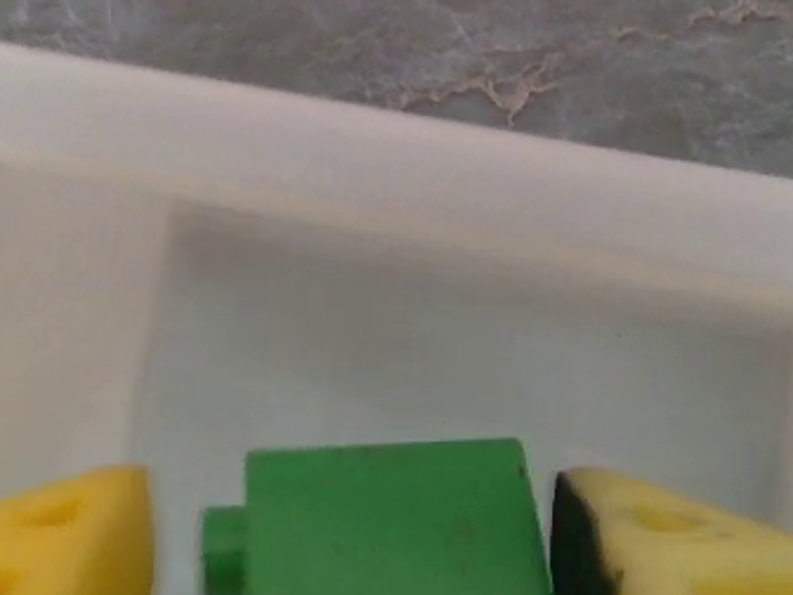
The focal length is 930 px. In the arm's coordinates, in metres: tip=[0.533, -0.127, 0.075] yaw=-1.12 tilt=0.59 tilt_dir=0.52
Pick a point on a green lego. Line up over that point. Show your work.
Green lego: pixel (404, 579)
Spot straight below the gripper: (344, 523)
Offset right in the image: about 0.006 m
Offset up in the image: about -0.005 m
Image right, in the arm's axes = (cos(yaw), sin(yaw)) = (cos(-1.12), sin(-1.12)) = (0.436, -0.900)
Image up, in the arm's axes = (-sin(yaw), cos(yaw)) = (0.900, 0.436)
Move = offset right * image right + offset up * image up = 0.006 * (0.436, -0.900) + (-0.005) * (0.900, 0.436) = (-0.002, -0.008) m
Target = tip + move = (0.533, -0.127) + (-0.002, -0.008) = (0.531, -0.135) m
Distance to move = sqrt((-0.002)^2 + (-0.008)^2) = 0.008 m
Lined up before moving (within 0.02 m)? 0.008 < 0.02, so yes
